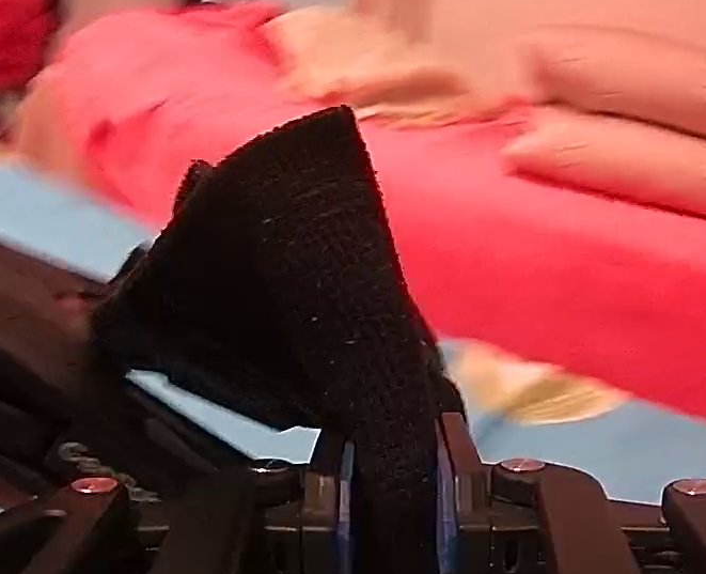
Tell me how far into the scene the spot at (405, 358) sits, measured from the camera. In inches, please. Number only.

4.2

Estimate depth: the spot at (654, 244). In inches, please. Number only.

36.4

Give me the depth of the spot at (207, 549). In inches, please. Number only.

3.1

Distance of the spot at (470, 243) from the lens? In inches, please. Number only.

39.5

